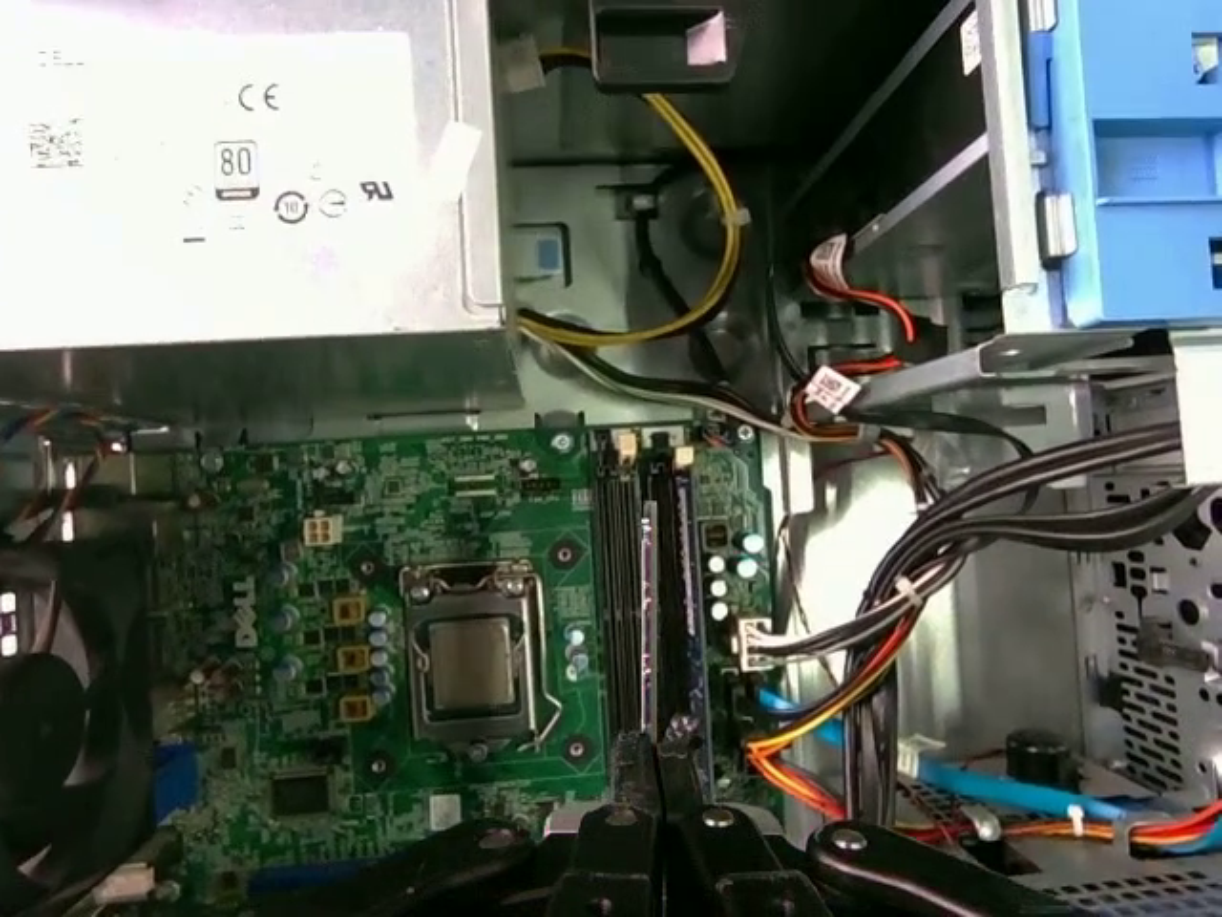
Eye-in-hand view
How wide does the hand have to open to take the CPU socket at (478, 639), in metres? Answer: 0.049 metres or so.
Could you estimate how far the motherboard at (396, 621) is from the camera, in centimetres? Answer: Roughly 28.8 centimetres from the viewpoint.
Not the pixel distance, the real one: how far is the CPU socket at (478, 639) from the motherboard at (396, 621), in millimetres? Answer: About 33 millimetres, straight-line.
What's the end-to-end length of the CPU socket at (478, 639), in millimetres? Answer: Somewhere around 71 millimetres.
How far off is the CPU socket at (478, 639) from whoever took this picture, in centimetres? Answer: Depth: 28.4 centimetres.
